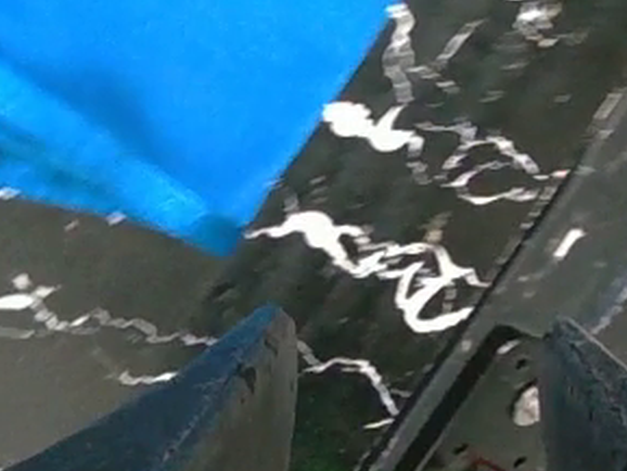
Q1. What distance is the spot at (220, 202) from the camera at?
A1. The depth is 22.2 cm.

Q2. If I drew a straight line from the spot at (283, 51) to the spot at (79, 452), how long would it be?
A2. roughly 13.6 cm

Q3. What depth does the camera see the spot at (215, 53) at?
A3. It's about 20.4 cm away.

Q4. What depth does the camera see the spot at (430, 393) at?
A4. Its depth is about 34.2 cm.

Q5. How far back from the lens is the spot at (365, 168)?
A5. Roughly 26.8 cm from the viewpoint.

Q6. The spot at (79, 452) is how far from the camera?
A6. It's about 9.3 cm away.

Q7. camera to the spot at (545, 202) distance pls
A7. Around 31.5 cm.

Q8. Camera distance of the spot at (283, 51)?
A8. It's about 21.3 cm away.

